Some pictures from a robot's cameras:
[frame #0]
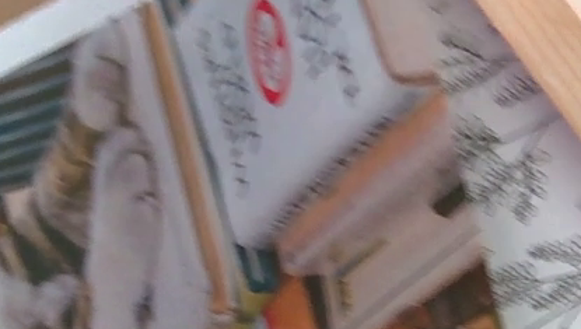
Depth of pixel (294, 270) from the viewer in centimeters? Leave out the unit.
17.4
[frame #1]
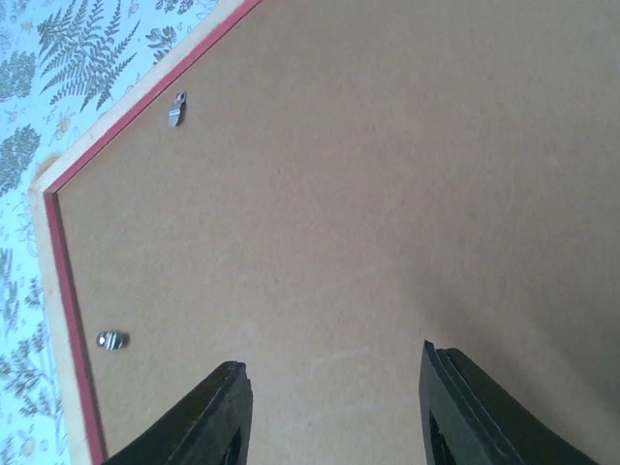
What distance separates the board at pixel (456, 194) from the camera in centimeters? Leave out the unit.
16.4
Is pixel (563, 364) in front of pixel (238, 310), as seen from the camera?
Yes
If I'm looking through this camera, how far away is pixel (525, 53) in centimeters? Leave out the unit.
16.5
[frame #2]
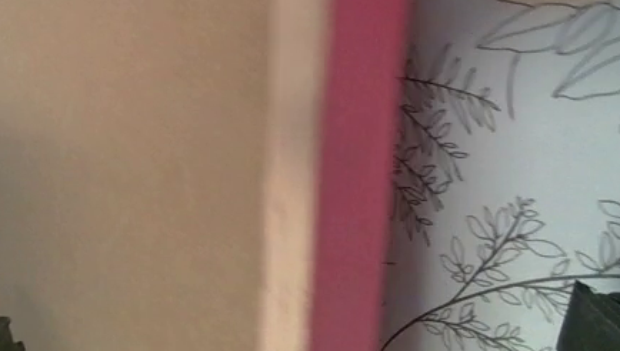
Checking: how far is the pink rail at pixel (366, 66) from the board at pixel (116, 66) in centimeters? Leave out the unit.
11.8
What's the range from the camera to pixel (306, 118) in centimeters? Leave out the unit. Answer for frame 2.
12.3
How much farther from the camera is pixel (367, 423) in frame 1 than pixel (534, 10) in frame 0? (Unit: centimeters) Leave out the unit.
2.7
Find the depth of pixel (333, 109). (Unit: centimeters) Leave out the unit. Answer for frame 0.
16.9
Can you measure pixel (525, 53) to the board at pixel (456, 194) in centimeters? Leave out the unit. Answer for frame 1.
6.4
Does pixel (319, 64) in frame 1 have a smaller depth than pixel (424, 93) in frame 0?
No
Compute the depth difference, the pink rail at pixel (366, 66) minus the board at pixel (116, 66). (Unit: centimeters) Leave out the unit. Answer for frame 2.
-8.7
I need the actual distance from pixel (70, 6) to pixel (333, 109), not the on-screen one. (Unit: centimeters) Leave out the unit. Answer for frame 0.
10.9
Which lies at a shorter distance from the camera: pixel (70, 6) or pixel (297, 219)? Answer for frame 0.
pixel (297, 219)
